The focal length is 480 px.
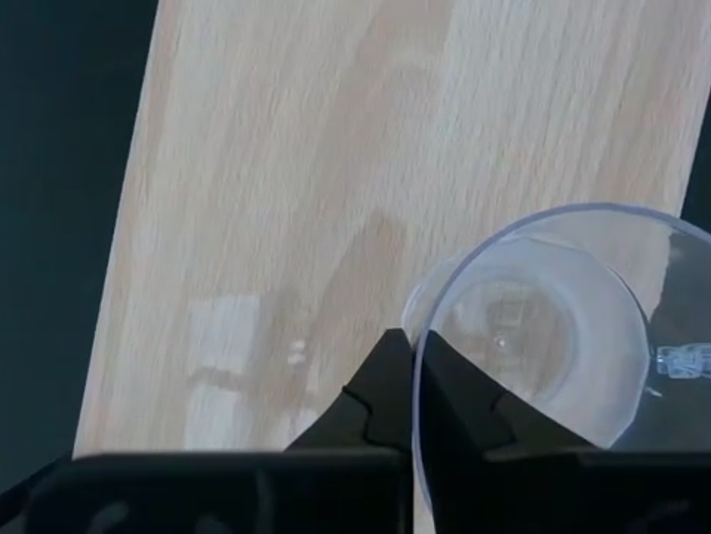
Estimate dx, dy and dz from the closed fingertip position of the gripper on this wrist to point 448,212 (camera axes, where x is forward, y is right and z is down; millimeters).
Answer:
(61, 20, -39)

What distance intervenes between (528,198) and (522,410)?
0.382 ft

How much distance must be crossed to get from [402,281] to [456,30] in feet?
0.297

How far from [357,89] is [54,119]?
0.500 feet

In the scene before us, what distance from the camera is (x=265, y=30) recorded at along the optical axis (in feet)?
0.568

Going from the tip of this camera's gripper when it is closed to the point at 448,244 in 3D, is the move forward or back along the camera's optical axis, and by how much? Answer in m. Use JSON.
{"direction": "forward", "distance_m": 0.062}

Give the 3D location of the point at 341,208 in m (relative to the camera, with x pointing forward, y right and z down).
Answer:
(0.174, -0.005, -0.021)

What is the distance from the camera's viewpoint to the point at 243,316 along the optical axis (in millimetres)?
181

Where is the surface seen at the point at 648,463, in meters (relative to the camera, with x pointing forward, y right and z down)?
(0.034, 0.022, 0.014)

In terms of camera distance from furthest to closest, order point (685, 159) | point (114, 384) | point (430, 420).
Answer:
point (114, 384) → point (685, 159) → point (430, 420)

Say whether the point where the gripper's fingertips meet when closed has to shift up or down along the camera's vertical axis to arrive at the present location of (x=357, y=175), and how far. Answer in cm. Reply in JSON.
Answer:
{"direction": "up", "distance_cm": 5.3}

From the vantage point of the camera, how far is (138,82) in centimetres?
22.1

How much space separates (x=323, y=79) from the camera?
6.78 inches

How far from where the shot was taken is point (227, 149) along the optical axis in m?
0.178

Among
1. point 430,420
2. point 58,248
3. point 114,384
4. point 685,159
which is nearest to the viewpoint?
point 430,420

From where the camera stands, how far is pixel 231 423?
7.20 inches

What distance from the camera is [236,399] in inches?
7.19

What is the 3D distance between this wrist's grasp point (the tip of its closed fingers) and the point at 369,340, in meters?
0.068

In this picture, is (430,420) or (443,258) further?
(443,258)

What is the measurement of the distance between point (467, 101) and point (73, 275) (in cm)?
19.0

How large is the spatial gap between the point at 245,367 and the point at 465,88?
0.130m

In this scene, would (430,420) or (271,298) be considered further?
(271,298)

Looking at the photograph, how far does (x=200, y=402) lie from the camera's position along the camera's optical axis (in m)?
0.184

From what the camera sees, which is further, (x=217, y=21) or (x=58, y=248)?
(x=58, y=248)

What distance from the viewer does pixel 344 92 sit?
0.172 meters

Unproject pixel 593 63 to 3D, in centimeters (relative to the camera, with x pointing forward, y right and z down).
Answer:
(16.5, 8.3, -7.1)

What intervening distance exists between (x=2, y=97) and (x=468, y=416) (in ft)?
0.870
